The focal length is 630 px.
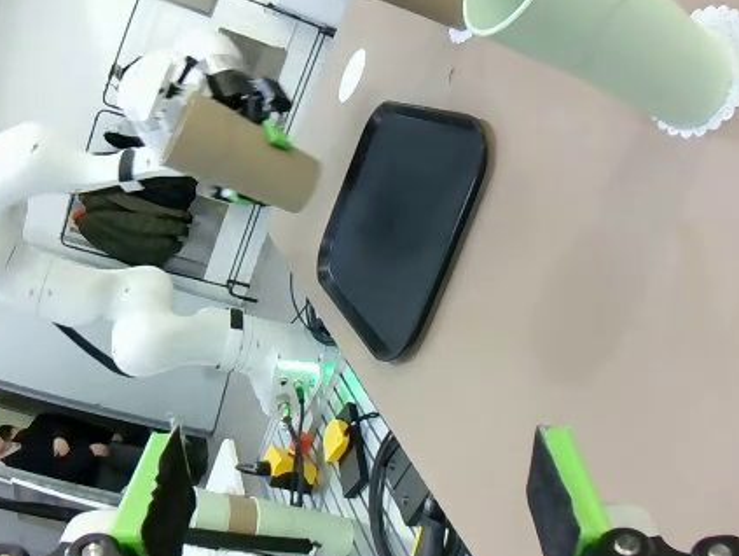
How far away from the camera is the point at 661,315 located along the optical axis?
0.36 m

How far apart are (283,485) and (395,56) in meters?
0.73

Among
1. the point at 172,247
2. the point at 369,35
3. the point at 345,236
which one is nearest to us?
the point at 345,236

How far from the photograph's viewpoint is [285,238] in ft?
3.68

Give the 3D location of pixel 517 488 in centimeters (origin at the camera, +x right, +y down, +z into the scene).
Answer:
(10.7, 15.0, 42.9)

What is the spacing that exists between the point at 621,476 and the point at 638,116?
0.24m

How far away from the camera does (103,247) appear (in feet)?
13.26

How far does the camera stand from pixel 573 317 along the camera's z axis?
1.408 feet

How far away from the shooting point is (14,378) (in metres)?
4.18

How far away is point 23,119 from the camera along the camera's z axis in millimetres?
3797

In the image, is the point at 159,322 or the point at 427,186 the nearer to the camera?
the point at 427,186

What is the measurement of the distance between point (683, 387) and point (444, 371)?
257 millimetres

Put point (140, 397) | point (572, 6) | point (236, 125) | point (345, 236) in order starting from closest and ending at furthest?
1. point (572, 6)
2. point (236, 125)
3. point (345, 236)
4. point (140, 397)

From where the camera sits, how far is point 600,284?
414mm

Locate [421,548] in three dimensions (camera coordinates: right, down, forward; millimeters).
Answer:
(62, 309, 681)

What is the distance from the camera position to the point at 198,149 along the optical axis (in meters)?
0.62

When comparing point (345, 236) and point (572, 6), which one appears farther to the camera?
point (345, 236)

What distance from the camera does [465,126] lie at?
24.64 inches

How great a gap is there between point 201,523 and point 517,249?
58.2cm

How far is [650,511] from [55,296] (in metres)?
1.02

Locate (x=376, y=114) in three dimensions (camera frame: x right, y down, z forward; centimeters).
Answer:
(1.0, -22.3, 84.8)

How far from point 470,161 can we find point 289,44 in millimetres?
3942

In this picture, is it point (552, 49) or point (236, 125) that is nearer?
point (552, 49)
